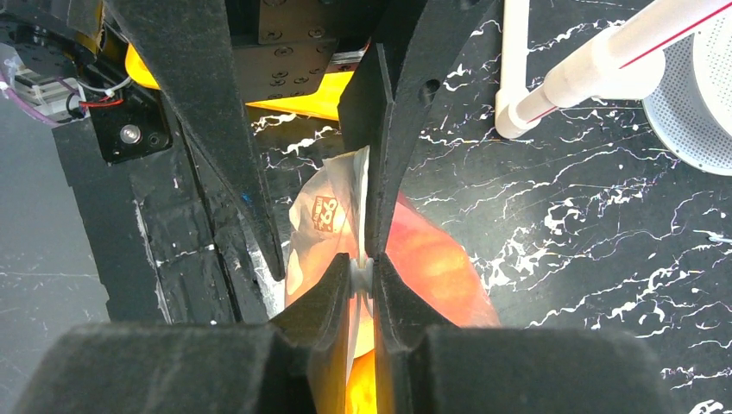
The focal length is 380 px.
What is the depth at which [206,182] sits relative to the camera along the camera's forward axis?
39.1 cm

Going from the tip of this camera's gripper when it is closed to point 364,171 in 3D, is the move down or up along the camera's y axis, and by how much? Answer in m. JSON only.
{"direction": "up", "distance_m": 0.034}

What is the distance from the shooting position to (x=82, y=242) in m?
0.377

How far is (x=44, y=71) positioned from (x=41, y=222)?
0.160 meters

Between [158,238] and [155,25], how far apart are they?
0.360 meters

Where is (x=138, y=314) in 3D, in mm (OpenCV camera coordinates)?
(-230, 105, 374)

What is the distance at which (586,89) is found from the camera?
256mm

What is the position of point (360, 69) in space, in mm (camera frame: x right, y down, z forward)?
(-2, -50, 131)

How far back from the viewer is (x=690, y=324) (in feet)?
1.311

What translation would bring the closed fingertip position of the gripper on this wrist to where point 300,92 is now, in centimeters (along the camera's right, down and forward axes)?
(-2.7, -7.0, 1.3)

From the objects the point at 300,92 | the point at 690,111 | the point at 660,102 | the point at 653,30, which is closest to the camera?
the point at 300,92

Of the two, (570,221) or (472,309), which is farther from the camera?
(570,221)

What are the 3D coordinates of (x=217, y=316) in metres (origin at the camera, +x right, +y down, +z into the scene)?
(-0.153, 0.109, 0.381)

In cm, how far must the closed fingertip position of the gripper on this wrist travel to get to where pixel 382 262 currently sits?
1.8

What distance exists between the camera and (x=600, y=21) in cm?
42.2

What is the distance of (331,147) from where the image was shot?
396 millimetres

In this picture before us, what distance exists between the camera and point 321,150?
0.396 m

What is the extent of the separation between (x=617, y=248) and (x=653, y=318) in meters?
0.084

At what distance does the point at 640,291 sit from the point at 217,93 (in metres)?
0.468

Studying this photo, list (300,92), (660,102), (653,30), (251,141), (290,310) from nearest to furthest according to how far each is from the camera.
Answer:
1. (290,310)
2. (251,141)
3. (300,92)
4. (653,30)
5. (660,102)

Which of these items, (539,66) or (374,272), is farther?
(539,66)

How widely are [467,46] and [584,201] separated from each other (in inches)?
8.41

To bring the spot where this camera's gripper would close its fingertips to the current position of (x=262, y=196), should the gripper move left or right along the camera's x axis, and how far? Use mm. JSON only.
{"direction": "left", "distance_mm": 32}

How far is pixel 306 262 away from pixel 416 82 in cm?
11.8

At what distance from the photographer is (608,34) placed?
229mm

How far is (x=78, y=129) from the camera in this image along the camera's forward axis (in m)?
0.386

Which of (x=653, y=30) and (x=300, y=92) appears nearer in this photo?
(x=300, y=92)
